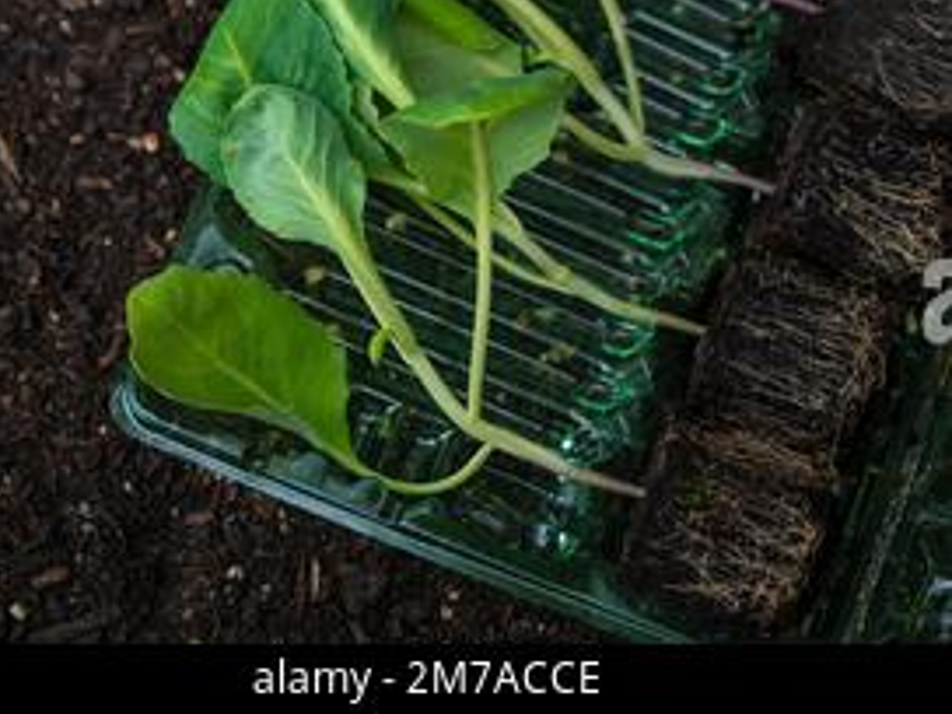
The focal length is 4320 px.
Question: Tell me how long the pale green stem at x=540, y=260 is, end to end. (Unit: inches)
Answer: 3.3 in.

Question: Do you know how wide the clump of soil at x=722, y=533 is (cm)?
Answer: 4.3 cm.

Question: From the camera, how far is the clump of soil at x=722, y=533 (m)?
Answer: 0.975 m.

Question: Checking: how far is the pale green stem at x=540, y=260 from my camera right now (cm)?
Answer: 100.5 cm.

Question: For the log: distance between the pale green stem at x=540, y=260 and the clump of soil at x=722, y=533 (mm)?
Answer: 78 mm.

